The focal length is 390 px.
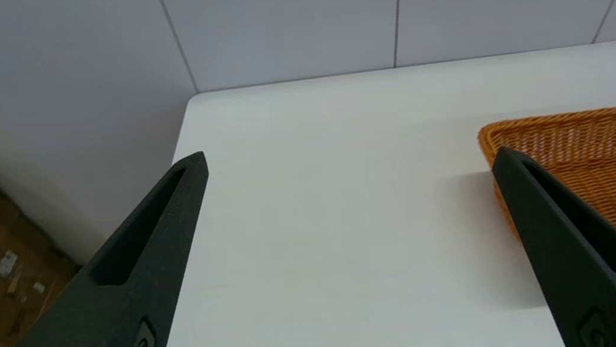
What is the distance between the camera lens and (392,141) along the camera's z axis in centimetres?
61.8

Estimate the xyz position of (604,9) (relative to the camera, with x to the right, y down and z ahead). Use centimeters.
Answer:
(56.1, -31.0, 69.4)

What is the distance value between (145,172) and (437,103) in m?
0.691

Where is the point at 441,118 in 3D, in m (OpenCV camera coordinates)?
(0.227, -0.093, 0.642)

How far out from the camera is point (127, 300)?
72 mm

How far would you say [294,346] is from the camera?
1.372 feet

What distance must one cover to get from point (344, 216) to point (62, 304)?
469mm

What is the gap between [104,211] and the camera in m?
1.059

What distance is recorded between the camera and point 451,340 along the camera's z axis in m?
0.402

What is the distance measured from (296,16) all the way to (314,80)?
12.8cm

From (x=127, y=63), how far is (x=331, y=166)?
0.437m

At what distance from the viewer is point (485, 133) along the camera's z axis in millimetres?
483

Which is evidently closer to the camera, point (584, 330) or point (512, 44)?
point (584, 330)

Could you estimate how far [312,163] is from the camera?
0.604m

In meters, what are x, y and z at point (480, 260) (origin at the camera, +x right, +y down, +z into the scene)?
(0.212, 0.107, 0.460)

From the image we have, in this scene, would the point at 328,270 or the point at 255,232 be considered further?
the point at 255,232

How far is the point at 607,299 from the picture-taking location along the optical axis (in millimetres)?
72

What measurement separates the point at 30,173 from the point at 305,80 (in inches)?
27.97

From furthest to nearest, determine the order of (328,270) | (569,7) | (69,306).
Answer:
1. (569,7)
2. (328,270)
3. (69,306)

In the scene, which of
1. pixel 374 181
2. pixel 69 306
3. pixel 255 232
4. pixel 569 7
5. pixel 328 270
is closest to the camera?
pixel 69 306

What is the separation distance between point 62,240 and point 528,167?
52.57 inches

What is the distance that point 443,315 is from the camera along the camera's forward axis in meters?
0.420

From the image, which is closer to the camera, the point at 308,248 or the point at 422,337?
the point at 422,337
